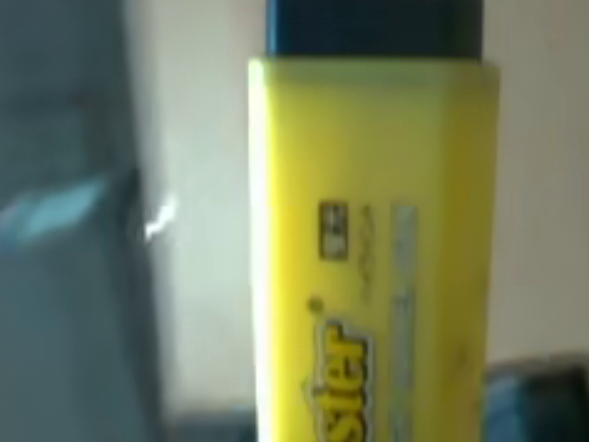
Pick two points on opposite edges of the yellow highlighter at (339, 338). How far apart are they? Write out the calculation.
Real size ≈ 2.4 cm
Edge pixels: (254, 338), (483, 338)
Apparent size = 483 - 254 = 229 px
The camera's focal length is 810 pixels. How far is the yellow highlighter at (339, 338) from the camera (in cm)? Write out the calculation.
Distance = focal length × real size / apparent size = 810 × 2.4 / 229 = 8.5 cm
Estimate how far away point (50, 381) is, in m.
1.106
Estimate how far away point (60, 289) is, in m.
1.108
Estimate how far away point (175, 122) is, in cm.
107.3
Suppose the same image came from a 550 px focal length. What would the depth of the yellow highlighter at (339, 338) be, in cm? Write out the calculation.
Distance = focal length × real size / apparent size = 550 × 2.4 / 229 = 5.8 cm
